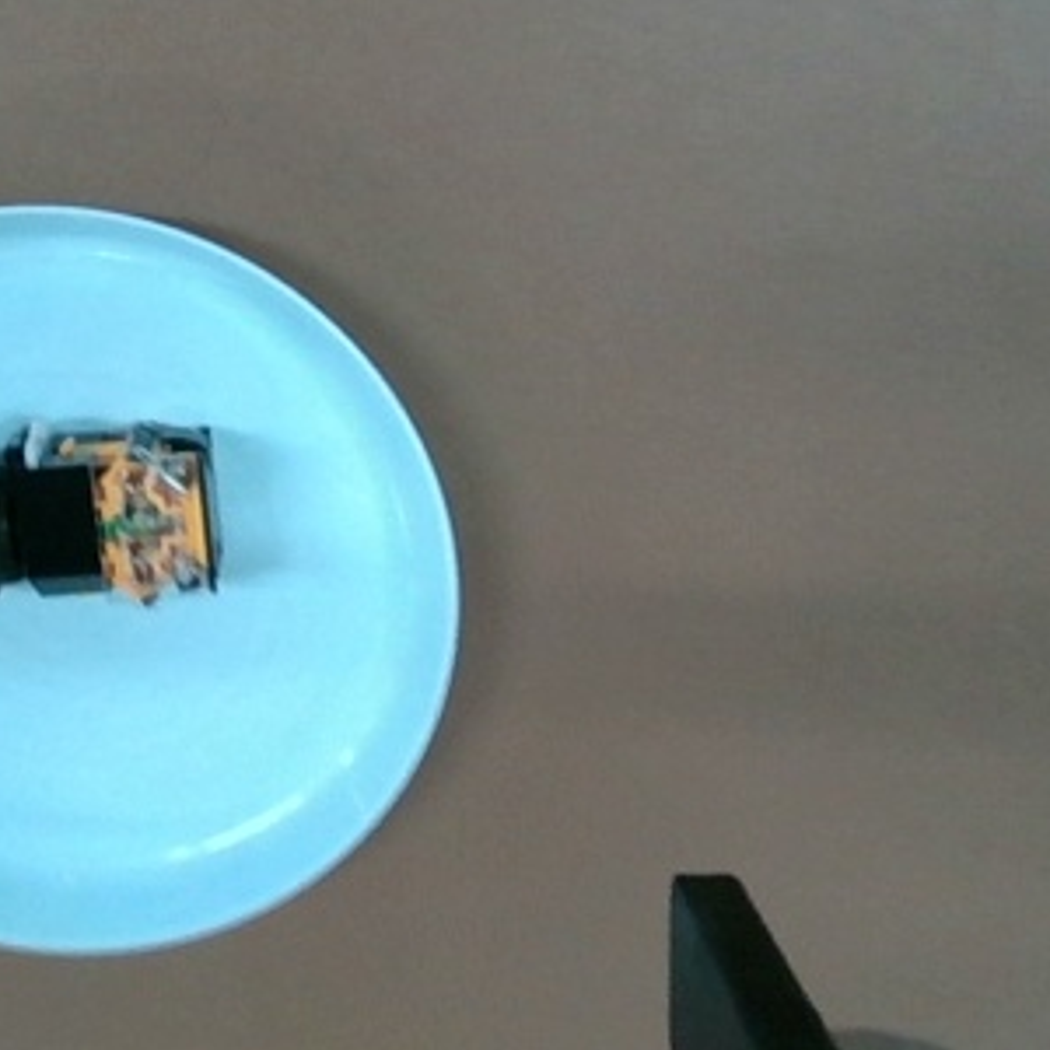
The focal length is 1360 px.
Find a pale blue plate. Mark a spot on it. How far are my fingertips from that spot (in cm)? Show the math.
Where the fingertips would meet: at (279, 909), depth ≈ 16.4 cm
Pale blue plate: at (61, 775), depth ≈ 34.3 cm
Ahead = object depth - fingertip depth = 34.3 - 16.4 = 17.9 cm
Right of the fingertips ≈ -6.6 cm
Down from the fingertips ≈ 3.4 cm
Distance = √(ahead² + right² + down²) = √(17.9² + (-6.6)² + 3.4²) = 19.4 cm
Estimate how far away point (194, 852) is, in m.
0.345
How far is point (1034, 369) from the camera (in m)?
0.323
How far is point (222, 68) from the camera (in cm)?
30.8
